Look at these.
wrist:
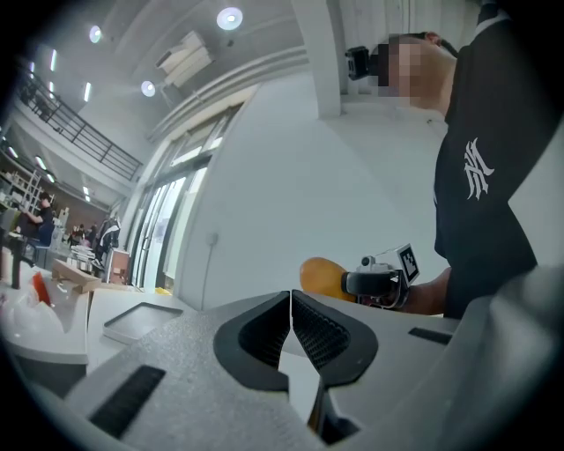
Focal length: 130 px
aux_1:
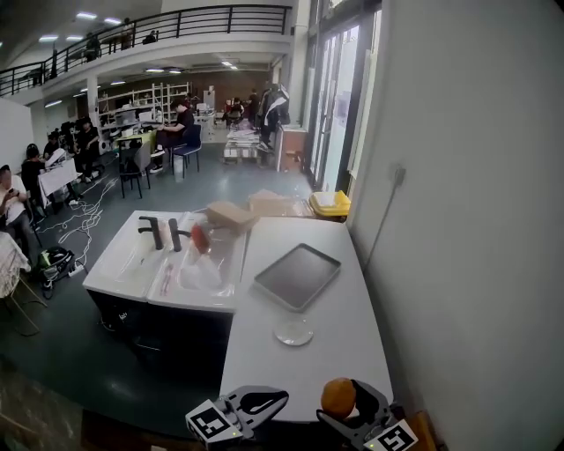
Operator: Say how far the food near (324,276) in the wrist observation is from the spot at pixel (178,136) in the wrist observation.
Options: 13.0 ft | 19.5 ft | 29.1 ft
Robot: 19.5 ft
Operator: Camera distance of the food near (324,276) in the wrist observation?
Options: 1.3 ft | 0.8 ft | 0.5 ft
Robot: 0.5 ft
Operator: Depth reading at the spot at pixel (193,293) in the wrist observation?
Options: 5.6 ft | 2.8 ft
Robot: 2.8 ft
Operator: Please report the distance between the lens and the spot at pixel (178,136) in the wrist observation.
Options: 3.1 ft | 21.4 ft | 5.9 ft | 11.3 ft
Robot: 11.3 ft
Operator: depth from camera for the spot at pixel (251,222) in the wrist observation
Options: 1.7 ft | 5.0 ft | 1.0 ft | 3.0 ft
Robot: 3.0 ft
